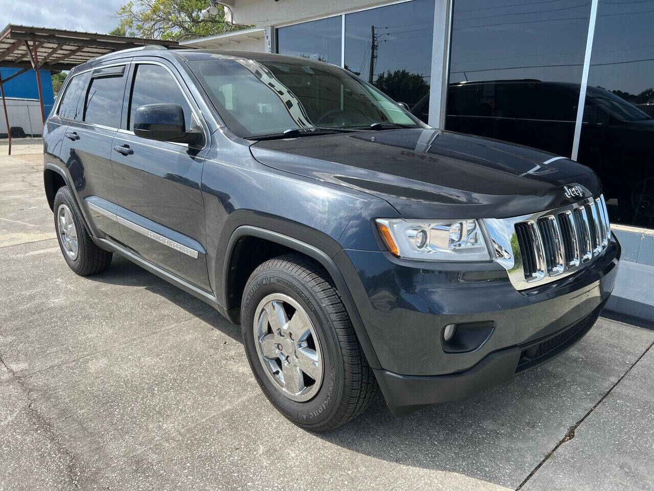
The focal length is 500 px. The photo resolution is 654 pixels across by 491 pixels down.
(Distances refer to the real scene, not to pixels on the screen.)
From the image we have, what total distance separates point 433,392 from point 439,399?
6cm

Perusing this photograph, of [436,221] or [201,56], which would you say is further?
[201,56]

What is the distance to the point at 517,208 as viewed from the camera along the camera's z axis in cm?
208

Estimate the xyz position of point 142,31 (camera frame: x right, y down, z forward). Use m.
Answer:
(-11.37, -13.17, 31.17)

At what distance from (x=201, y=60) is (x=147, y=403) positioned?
2.07 metres

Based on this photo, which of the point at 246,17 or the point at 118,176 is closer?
the point at 118,176

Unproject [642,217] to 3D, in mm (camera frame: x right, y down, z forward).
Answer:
(3600, -324, 5762)

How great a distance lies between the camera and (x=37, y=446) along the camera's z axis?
2375mm

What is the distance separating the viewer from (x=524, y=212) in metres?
2.10

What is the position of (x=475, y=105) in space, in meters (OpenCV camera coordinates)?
(2.01, -1.90, 6.83)

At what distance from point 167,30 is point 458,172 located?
109ft

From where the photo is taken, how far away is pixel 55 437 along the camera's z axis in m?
2.44

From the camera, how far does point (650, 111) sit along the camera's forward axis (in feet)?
17.3

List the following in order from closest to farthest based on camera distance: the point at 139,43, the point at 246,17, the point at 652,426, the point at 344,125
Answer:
the point at 652,426, the point at 344,125, the point at 246,17, the point at 139,43

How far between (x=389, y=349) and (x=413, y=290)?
0.27 metres

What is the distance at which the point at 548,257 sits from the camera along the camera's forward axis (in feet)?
7.22

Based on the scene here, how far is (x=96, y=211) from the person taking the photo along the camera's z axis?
3979 mm

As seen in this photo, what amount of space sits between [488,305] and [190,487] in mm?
1445

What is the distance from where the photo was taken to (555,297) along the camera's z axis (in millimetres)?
2127

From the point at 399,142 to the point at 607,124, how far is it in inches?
156

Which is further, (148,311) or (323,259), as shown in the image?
(148,311)

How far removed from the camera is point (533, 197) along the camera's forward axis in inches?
84.9

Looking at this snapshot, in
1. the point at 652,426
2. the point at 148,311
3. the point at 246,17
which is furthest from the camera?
the point at 246,17
